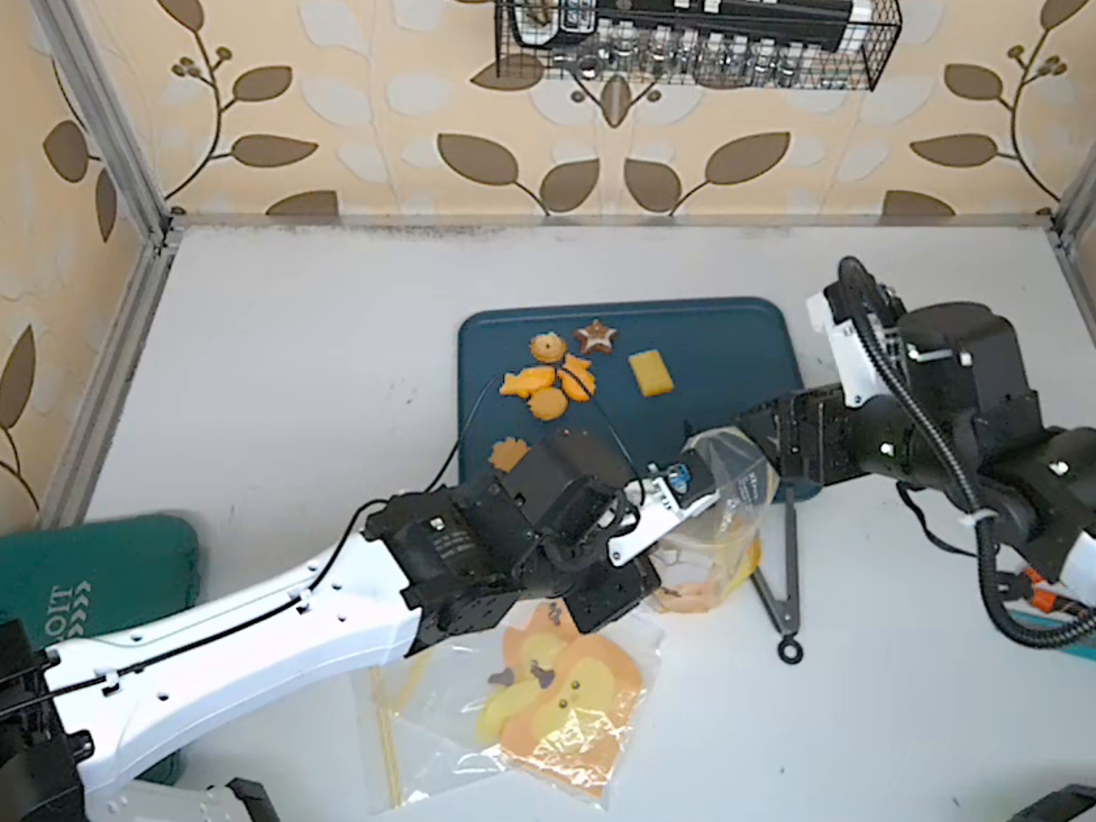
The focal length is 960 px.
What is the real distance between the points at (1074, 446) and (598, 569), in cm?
31.0
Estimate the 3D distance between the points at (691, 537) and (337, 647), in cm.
32.8
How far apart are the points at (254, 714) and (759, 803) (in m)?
0.496
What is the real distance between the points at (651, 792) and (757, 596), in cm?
20.0
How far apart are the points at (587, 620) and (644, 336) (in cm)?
46.9
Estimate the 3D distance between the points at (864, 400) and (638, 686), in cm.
34.2
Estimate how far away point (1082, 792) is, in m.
0.680
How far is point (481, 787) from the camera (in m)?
0.814
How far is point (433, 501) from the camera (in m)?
0.581
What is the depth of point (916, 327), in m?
0.608
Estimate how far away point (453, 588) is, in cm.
54.3
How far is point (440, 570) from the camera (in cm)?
54.5
